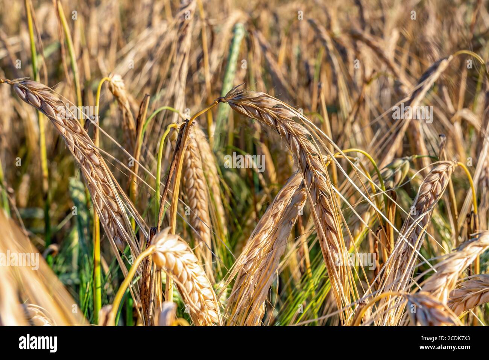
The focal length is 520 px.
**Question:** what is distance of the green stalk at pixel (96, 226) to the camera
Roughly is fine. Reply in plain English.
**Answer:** Depth: 25 cm.

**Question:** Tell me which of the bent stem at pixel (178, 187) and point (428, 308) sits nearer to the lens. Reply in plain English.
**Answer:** Should be point (428, 308).

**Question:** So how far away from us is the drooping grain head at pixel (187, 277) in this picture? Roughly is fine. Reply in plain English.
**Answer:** Close to 20 cm.

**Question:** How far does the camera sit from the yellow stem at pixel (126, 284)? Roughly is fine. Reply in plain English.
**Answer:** 17 cm from the camera.

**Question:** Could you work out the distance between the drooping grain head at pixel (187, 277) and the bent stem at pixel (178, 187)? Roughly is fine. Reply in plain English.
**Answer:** About 4 cm.

